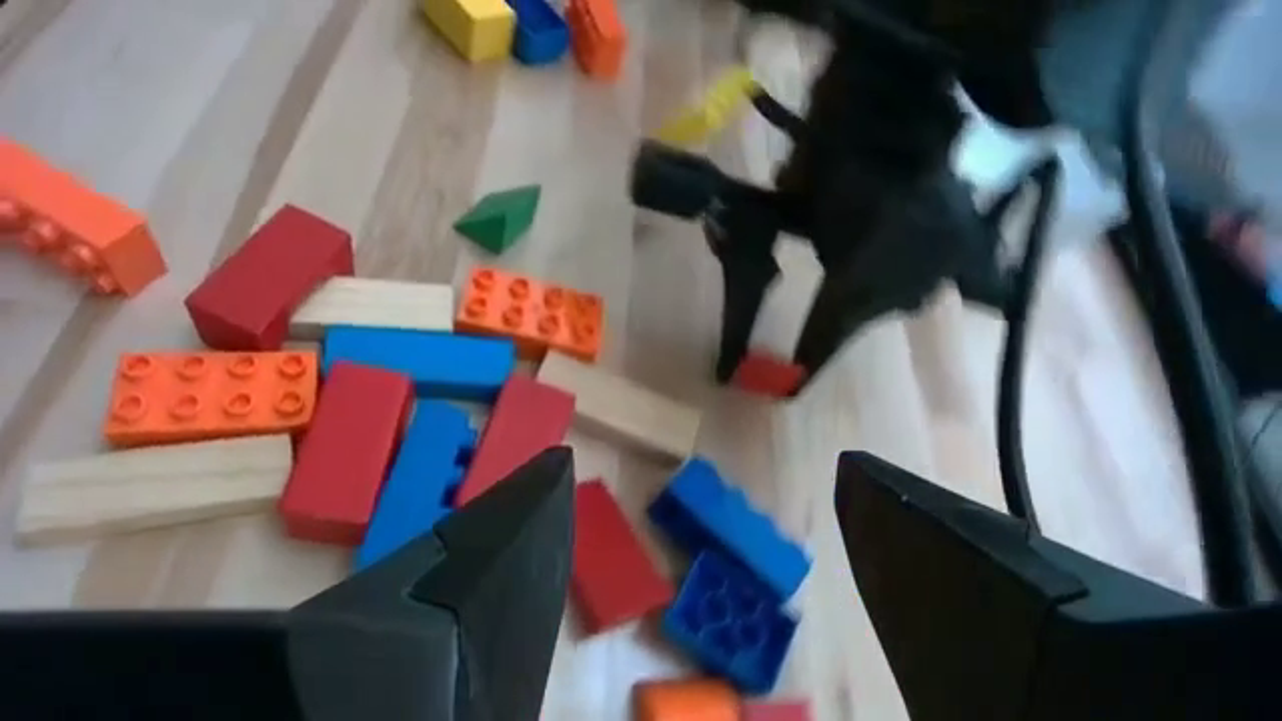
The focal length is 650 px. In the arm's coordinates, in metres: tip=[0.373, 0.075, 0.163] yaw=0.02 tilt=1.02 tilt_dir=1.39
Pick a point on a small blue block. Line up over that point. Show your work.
Small blue block: at (455, 367)
Spot straight below the gripper: (539, 666)
Offset right in the image ≈ -0.051 m
Offset up in the image ≈ 0.108 m
Image right, in the arm's axes = (cos(yaw), sin(yaw)) = (cos(0.02), sin(0.02)) = (1.000, 0.020)
Image up, in the arm's axes = (-sin(yaw), cos(yaw)) = (-0.020, 1.000)
Move = offset right * image right + offset up * image up = -0.051 * (1.000, 0.020) + 0.108 * (-0.020, 1.000) = (-0.053, 0.107) m
Target = tip + move = (0.373, 0.075) + (-0.053, 0.107) = (0.320, 0.182) m
Length of the move = sqrt((-0.053)^2 + 0.107^2) = 0.119 m
Lined up before moving (within 0.02 m)? 0.119 >= 0.02, so no
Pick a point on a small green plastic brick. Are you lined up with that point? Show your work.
Small green plastic brick: at (495, 221)
Spot straight below the gripper: (539, 666)
Offset right in the image ≈ -0.047 m
Offset up in the image ≈ 0.189 m
Image right, in the arm's axes = (cos(yaw), sin(yaw)) = (cos(0.02), sin(0.02)) = (1.000, 0.020)
Image up, in the arm's axes = (-sin(yaw), cos(yaw)) = (-0.020, 1.000)
Move = offset right * image right + offset up * image up = -0.047 * (1.000, 0.020) + 0.189 * (-0.020, 1.000) = (-0.051, 0.188) m
Target = tip + move = (0.373, 0.075) + (-0.051, 0.188) = (0.322, 0.263) m
Length of the move = sqrt((-0.051)^2 + 0.188^2) = 0.195 m
Lined up (within 0.02 m)? 0.195 >= 0.02, so no
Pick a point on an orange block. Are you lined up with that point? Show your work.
Orange block: at (189, 397)
Spot straight below the gripper: (539, 666)
Offset right in the image ≈ -0.137 m
Offset up in the image ≈ 0.073 m
Image right, in the arm's axes = (cos(yaw), sin(yaw)) = (cos(0.02), sin(0.02)) = (1.000, 0.020)
Image up, in the arm's axes = (-sin(yaw), cos(yaw)) = (-0.020, 1.000)
Move = offset right * image right + offset up * image up = -0.137 * (1.000, 0.020) + 0.073 * (-0.020, 1.000) = (-0.138, 0.070) m
Target = tip + move = (0.373, 0.075) + (-0.138, 0.070) = (0.235, 0.145) m
Length of the move = sqrt((-0.138)^2 + 0.070^2) = 0.155 m
Lined up (within 0.02 m)? 0.155 >= 0.02, so no
